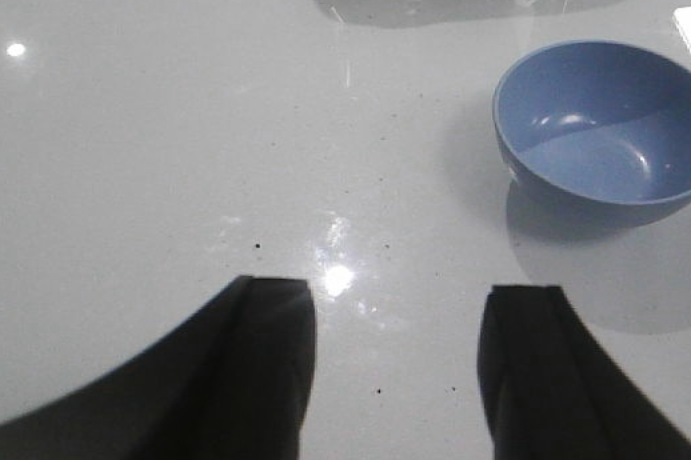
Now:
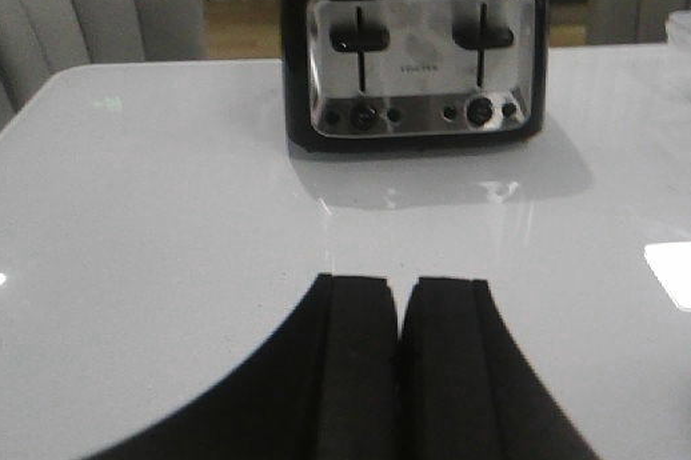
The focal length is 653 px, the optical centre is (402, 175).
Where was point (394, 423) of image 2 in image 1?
on the gripper
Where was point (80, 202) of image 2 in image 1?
[74, 20]
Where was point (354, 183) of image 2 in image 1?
out of view
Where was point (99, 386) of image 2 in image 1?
[123, 229]
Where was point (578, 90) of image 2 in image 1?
out of view
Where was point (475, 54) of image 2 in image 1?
out of view
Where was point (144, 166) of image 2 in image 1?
out of view
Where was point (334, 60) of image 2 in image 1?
out of view
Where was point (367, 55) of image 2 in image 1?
out of view
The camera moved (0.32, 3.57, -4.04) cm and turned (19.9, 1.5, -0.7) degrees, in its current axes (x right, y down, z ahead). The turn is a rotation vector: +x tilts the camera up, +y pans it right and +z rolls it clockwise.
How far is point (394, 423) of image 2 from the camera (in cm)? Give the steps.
Match in image 1: it moves with the camera, so can't triangulate
Depth ≈ 8.0 cm
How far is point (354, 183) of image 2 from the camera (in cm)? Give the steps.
Match in image 1: out of view, so can't triangulate
Depth ≈ 61.4 cm
